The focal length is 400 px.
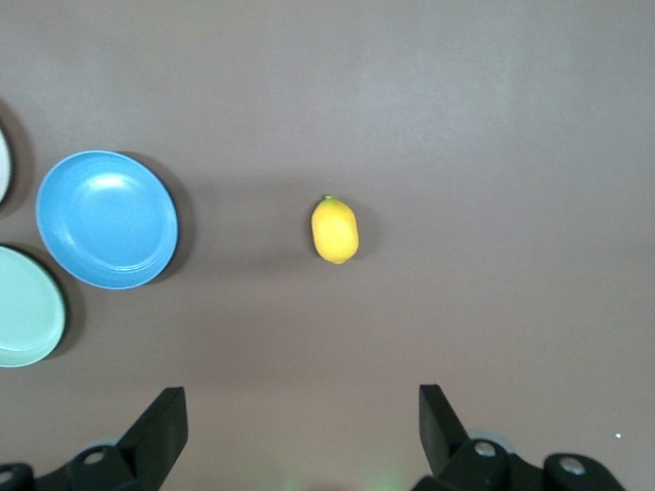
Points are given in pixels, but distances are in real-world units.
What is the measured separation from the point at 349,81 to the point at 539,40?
9.77 inches

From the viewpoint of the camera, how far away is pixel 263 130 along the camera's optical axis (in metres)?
0.545

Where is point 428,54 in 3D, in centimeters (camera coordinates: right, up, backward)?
(12.8, 25.1, -51.2)

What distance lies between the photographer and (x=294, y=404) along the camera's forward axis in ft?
2.152

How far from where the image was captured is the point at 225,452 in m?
0.687

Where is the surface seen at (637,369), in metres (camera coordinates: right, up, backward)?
(0.482, -0.193, -0.615)

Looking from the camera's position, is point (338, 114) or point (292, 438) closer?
point (338, 114)

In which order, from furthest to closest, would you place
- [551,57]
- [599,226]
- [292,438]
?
[292,438] > [599,226] > [551,57]

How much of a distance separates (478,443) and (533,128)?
20.77 inches

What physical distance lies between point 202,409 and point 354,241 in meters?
0.402

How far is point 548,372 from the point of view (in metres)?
0.623

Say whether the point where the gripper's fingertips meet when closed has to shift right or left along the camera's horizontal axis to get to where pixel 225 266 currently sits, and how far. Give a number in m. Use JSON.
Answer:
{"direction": "left", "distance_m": 0.147}

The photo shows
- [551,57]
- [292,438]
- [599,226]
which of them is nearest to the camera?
[551,57]

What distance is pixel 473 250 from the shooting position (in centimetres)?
57.7

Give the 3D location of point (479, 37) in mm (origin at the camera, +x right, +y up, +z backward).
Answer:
(192, 270, -505)

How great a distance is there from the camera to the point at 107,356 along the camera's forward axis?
0.647 metres

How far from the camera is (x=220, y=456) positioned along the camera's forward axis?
689 millimetres

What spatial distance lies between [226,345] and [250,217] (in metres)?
0.214

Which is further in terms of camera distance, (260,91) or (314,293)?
(314,293)

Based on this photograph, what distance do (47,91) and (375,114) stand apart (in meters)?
0.454

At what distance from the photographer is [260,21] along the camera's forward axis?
510 millimetres

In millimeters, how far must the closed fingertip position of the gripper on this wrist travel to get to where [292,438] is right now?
578

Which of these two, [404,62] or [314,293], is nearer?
[404,62]

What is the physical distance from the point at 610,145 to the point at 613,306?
0.783ft

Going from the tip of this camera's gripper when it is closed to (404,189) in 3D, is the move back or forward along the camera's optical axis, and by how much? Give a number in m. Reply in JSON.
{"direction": "forward", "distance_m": 0.395}

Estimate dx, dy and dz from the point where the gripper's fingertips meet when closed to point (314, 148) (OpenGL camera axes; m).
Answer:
(-0.011, 0.196, -0.385)

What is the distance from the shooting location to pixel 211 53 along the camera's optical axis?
1.714 ft
